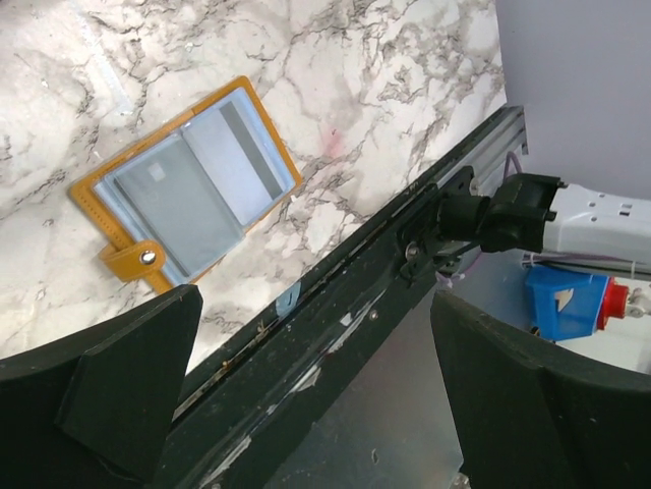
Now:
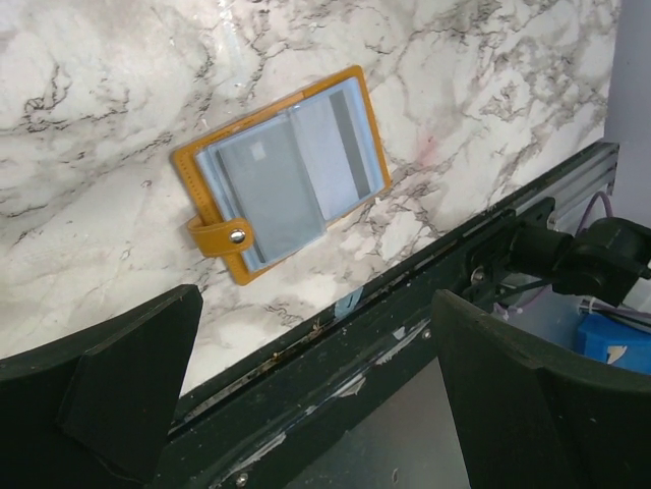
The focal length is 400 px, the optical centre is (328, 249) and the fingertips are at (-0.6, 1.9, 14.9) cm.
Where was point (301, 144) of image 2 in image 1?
[200, 158]
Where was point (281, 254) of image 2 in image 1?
[203, 265]
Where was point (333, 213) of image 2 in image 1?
[249, 218]
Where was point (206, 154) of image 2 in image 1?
[104, 184]
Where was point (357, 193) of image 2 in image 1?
[269, 194]
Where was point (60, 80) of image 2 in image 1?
out of view
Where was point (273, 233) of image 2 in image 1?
[191, 247]
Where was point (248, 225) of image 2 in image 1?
[159, 245]
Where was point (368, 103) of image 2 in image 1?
[261, 109]
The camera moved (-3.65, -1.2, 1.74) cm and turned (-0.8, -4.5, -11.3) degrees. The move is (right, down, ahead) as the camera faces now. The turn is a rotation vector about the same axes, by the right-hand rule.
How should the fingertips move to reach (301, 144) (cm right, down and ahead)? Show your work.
Match in image 1: (200, 158)
Lens distortion: small
Corrected for the turn = (200, 158) rotated by (0.8, 4.5, 11.3) degrees = (254, 134)
Parallax in x = 254 - 301 = -47 px
Pixels from centre = 254 - 328 = -74 px
Depth = (focal length * move right - pixels from centre * move ahead) / parallax = (400 * (-3.65) - (-74) * 1.74) / (-47) = (-1460 - (-128.76)) / (-47) = -1331.24 / (-47) = 28.3 cm
Right of the camera = (x - centre x) * depth / focal length = (301 - 328) * 28.3 / 400 = -1.9 cm
Down from the camera = (y - centre y) * depth / focal length = (144 - 249) * 28.3 / 400 = -7.4 cm
From the fingertips = (right, down, depth) - fingertips = (-1.9, -7.4, 28.3) - (-0.6, 1.9, 14.9) = (-1.3, -9.3, 13.4) cm
Is that point where the fingertips would close? no
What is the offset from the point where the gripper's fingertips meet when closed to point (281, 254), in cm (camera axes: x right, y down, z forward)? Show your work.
Match in image 1: (203, 265)
Lens distortion: small
Corrected for the turn = (203, 265) rotated by (0.8, 4.5, 11.3) degrees = (236, 238)
Parallax in x = 236 - 281 = -45 px
Pixels from centre = 236 - 328 = -92 px
Depth = (focal length * move right - pixels from centre * move ahead) / parallax = (400 * (-3.65) - (-92) * 1.74) / (-45) = (-1460 - (-160.08)) / (-45) = -1299.92 / (-45) = 28.9 cm
Right of the camera = (x - centre x) * depth / focal length = (281 - 328) * 28.9 / 400 = -3.4 cm
Down from the camera = (y - centre y) * depth / focal length = (254 - 249) * 28.9 / 400 = 0.4 cm
From the fingertips = (right, down, depth) - fingertips = (-3.4, 0.4, 28.9) - (-0.6, 1.9, 14.9) = (-2.8, -1.5, 14.0) cm
Is that point where the fingertips would close? no
